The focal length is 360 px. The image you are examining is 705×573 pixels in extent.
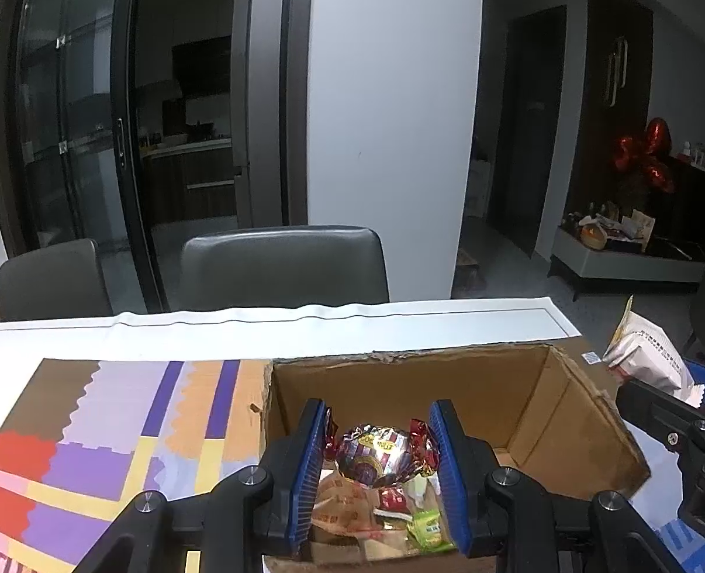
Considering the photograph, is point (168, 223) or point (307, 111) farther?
point (168, 223)

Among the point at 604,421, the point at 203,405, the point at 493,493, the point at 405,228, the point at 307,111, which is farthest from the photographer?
the point at 405,228

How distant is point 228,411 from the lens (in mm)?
392

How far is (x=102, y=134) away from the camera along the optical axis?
2.31 meters

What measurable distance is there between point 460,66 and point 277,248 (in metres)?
0.98

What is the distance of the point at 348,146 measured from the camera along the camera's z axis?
46.77 inches

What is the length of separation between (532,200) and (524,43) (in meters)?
1.47

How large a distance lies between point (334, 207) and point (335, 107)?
0.36 meters

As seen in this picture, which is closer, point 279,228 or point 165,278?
point 279,228

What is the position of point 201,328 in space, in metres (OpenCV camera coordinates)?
(-0.243, 0.063, 0.542)

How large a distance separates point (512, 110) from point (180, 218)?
10.585ft

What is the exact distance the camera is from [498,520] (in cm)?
6.0

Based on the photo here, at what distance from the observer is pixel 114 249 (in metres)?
1.51

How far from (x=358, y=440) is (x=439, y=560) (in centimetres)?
9.0

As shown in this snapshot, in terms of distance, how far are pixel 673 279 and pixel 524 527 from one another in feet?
10.42

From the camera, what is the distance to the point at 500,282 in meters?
2.25

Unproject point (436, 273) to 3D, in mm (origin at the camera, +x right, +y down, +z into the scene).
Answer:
(348, -57, 1464)

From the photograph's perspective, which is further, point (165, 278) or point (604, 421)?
point (165, 278)

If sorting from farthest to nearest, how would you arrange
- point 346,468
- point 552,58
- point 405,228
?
1. point 552,58
2. point 405,228
3. point 346,468

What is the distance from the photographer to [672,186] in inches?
65.92

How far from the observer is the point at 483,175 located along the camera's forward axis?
322.0 cm

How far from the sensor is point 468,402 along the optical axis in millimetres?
284

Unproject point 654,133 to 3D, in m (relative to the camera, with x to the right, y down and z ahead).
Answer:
(2.138, -1.189, 1.741)
